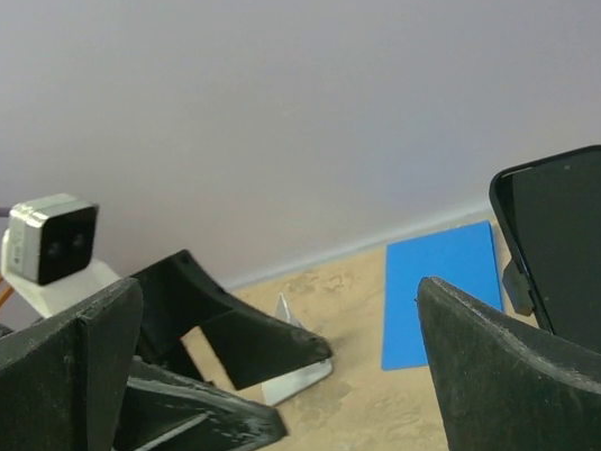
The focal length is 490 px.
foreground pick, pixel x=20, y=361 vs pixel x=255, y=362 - pixel x=20, y=361
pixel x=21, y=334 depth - 9.6 cm
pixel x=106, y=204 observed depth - 89.0 cm
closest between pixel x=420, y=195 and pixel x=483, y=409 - pixel x=483, y=409
